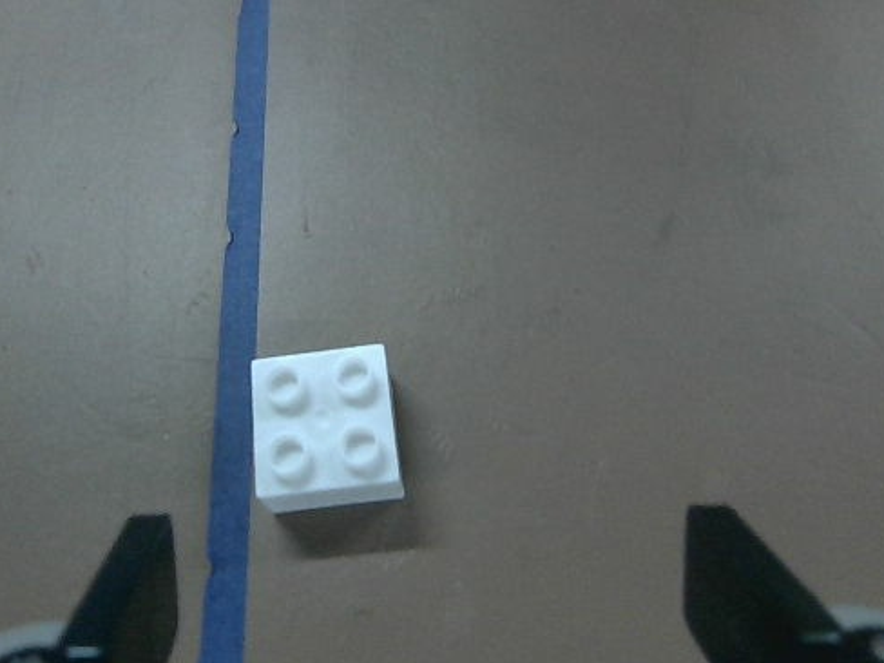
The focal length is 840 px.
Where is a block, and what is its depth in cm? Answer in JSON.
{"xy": [325, 430], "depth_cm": 18.9}
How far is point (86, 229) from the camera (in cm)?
24.2
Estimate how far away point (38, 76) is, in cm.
27.0
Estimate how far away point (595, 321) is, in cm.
21.4
